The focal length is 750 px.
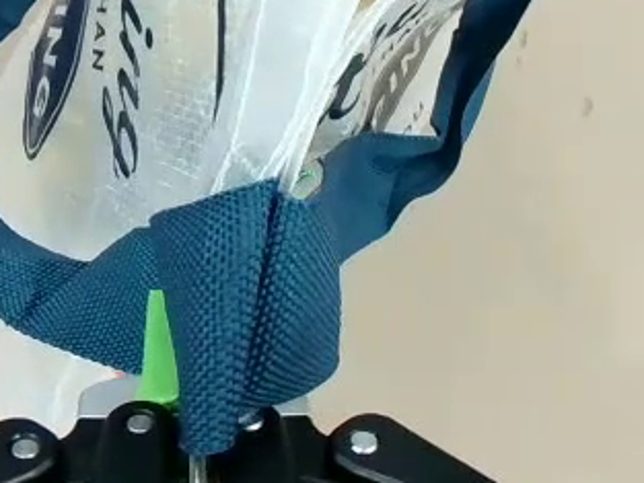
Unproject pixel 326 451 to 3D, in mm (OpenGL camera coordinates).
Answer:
(1, -32, -112)

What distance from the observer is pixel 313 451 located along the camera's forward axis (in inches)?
4.48

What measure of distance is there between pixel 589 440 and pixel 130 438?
1.349 ft

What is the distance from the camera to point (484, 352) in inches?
16.77

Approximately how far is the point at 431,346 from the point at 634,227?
5.84 inches

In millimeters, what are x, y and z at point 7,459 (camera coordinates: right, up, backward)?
(-45, -33, -99)

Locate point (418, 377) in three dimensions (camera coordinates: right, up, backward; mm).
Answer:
(56, -78, -419)

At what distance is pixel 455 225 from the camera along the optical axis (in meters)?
0.41

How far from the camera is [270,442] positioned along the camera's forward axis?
0.11 metres

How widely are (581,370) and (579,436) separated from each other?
0.04 metres

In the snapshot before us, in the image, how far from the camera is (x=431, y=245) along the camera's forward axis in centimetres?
41.0

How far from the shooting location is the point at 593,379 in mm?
444

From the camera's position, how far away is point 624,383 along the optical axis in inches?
17.72

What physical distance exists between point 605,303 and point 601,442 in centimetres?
9.3

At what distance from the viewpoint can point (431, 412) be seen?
1.391ft

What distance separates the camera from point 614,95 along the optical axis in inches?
16.67
